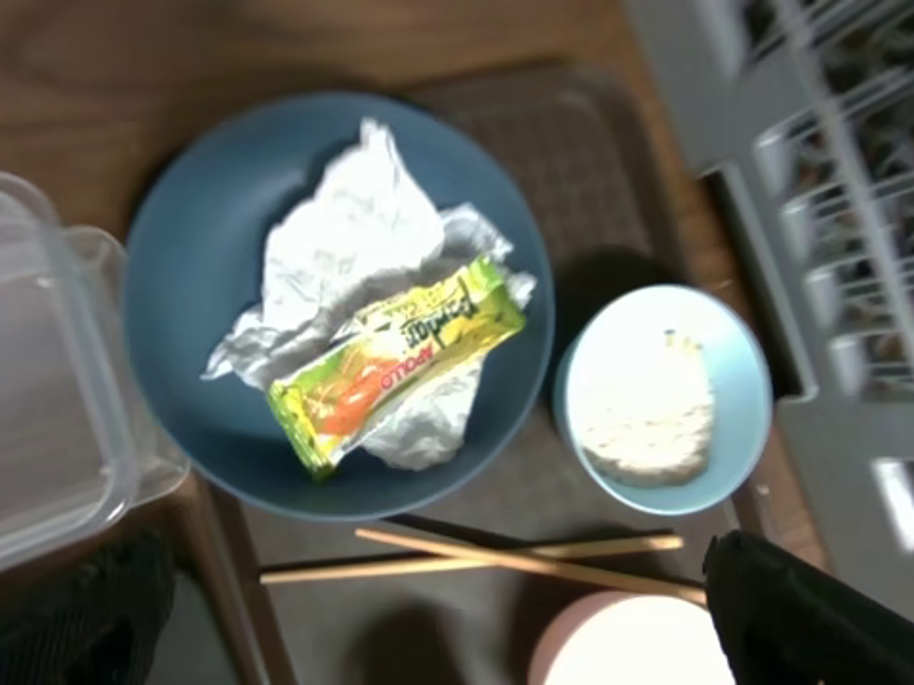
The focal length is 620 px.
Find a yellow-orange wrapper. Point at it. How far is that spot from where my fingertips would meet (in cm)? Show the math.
Where the fingertips would meet: at (431, 562), depth ≈ 9.5 cm
Yellow-orange wrapper: at (440, 324), depth ≈ 32.2 cm
Ahead = object depth - fingertip depth = 32.2 - 9.5 = 22.7 cm
Right of the fingertips ≈ 0.2 cm
Down from the fingertips ≈ -4.4 cm
Distance = sqrt(ahead^2 + right^2 + down^2) = sqrt(22.7^2 + 0.2^2 + (-4.4)^2) = 23.1 cm
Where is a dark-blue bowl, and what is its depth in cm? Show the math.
Position in the image: (246, 172)
Edges: (124, 306), (553, 306)
Size in pixels = 553 - 124 = 429 px
Real size ≈ 20.2 cm
Depth = focal length * real size / size in pixels = 620 * 20.2 / 429 = 29.2 cm
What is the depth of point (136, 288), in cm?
27.5
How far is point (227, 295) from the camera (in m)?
0.323
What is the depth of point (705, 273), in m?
0.393
